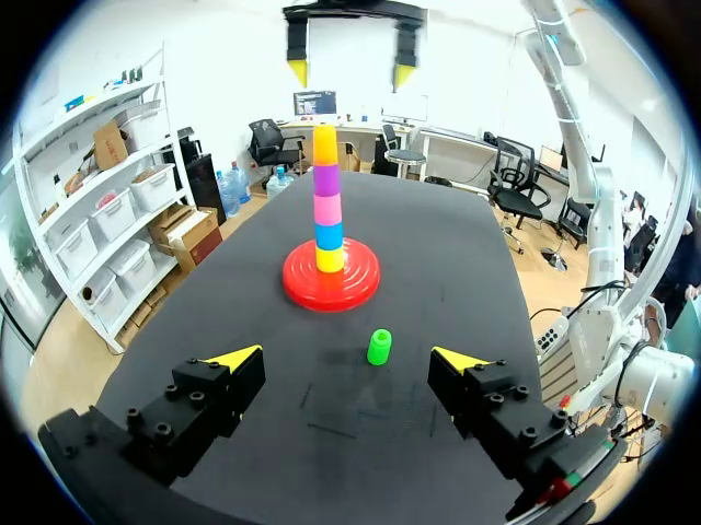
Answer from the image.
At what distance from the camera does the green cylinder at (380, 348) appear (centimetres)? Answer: Depth: 26.7 cm.
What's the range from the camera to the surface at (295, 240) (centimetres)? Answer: Depth: 52.6 cm.
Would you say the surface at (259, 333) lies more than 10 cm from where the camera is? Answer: yes
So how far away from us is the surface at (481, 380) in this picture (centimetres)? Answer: The depth is 7.0 cm.
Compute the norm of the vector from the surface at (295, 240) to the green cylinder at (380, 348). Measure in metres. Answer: Close to 0.355 m.
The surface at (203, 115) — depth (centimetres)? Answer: Somewhere near 158.5 cm.
